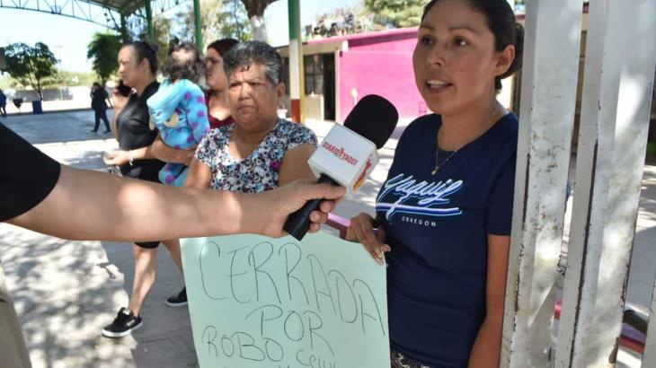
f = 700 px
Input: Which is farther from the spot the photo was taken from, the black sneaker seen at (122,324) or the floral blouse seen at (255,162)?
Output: I'd go with the black sneaker.
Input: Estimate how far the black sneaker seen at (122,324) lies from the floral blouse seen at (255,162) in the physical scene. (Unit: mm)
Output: Best guess: 1529 millimeters.
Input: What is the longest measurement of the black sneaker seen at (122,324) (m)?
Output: Around 0.210 meters, longest side.
